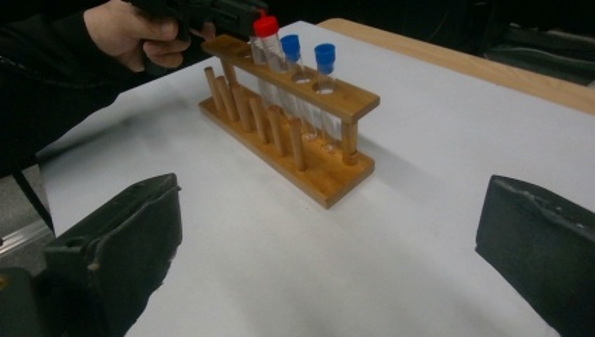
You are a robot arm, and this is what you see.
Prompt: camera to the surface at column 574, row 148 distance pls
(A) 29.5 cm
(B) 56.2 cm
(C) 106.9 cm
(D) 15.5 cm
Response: A

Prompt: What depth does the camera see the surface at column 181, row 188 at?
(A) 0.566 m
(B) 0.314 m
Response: B

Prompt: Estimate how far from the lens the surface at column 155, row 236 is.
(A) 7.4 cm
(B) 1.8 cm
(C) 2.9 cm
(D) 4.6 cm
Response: A

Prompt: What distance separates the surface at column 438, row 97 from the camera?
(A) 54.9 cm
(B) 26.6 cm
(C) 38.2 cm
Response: C

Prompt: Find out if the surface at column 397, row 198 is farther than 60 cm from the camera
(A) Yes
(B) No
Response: B

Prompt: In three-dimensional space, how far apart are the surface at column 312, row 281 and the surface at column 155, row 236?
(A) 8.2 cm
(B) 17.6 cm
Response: B

